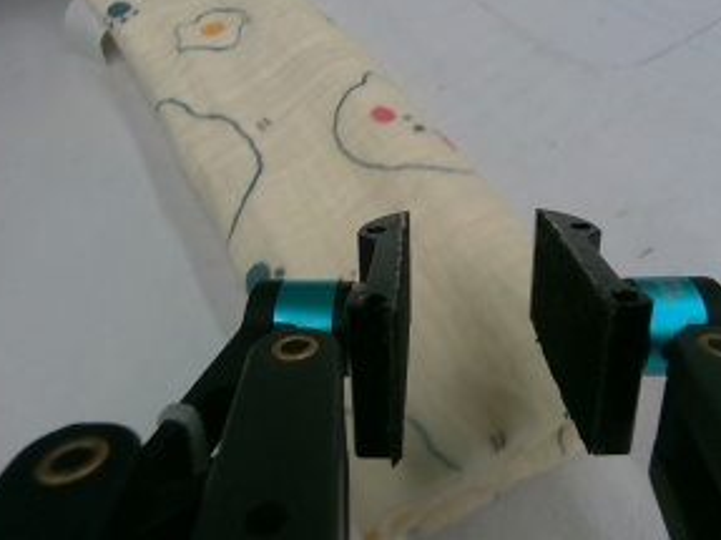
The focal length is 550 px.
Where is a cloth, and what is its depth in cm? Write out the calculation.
Location: (315, 154)
Opposite edges: (229, 252), (448, 140)
Size in the image = √((448 − 229)² + (252 − 140)²) = 246 px
Real size ≈ 7.4 cm
Distance from the camera = focal length × real size ÷ size in the image = 550 × 7.4 ÷ 246 = 16.5 cm
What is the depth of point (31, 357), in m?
0.171
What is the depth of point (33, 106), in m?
0.244
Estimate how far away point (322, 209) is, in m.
0.158
